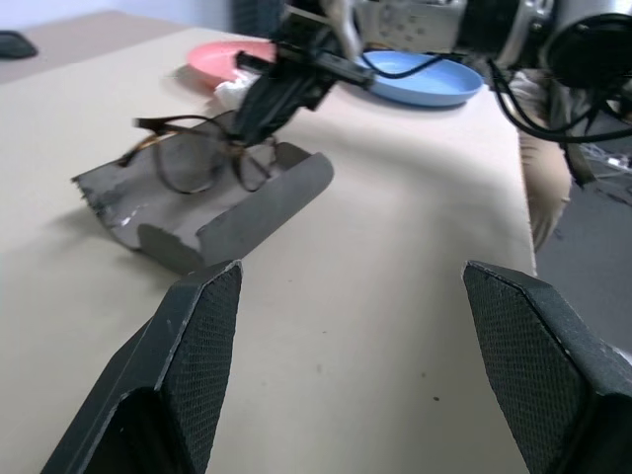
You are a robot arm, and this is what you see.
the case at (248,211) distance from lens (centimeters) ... 24.7
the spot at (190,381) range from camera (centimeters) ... 6.6
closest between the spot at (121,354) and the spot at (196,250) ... spot at (121,354)
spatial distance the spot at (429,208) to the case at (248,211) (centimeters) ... 16.2
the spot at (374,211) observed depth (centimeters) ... 32.0
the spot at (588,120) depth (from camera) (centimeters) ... 31.2
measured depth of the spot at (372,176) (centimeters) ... 36.5
